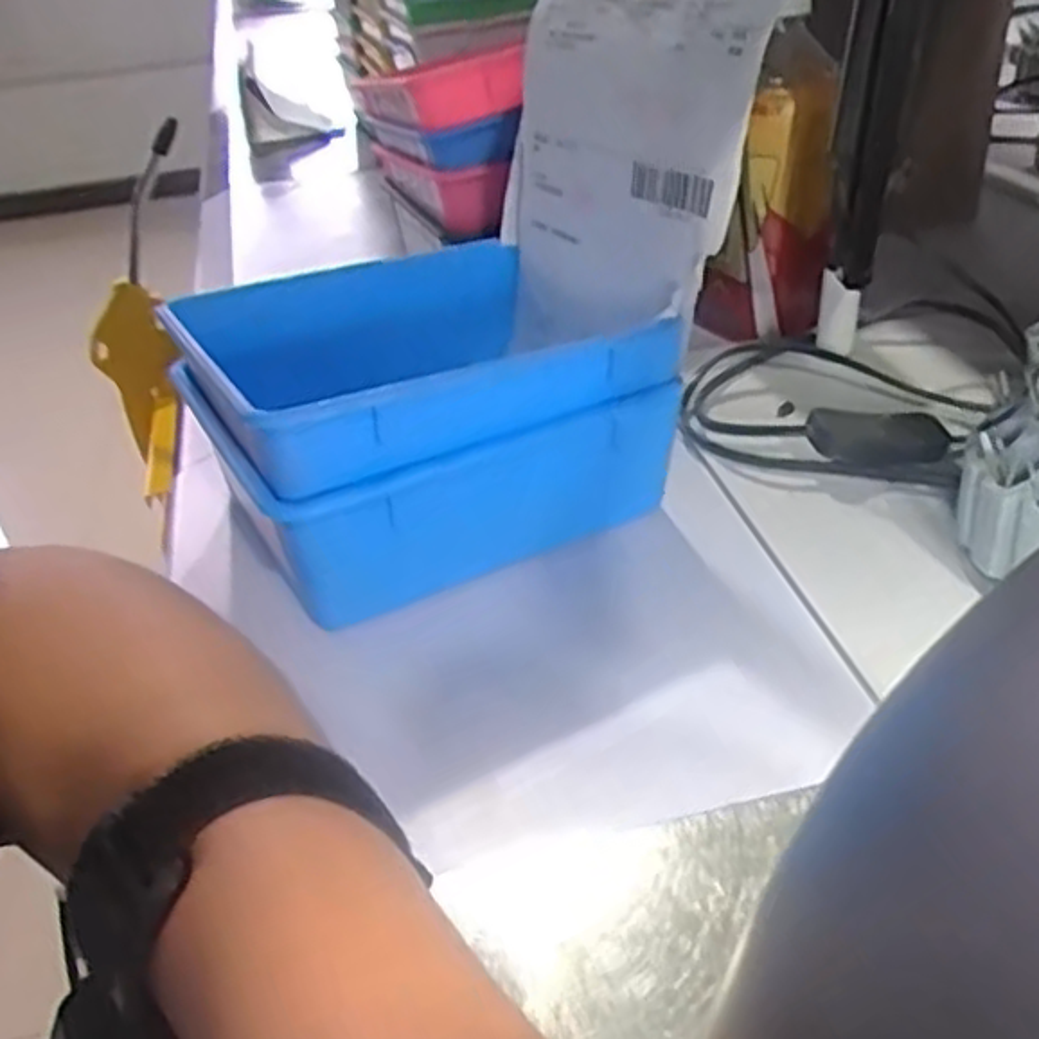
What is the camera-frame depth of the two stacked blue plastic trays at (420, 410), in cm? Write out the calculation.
Edge pixels: (198, 424), (680, 329)
True span across the line of sight ≈ 21.6 cm
Span in pixels = √((680 - 198)² + (424 - 329)²) = 491 px
Focal length ≈ 1040 px
Distance = focal length · true span / span in pixels = 1040 · 21.6 / 491 = 45.8 cm
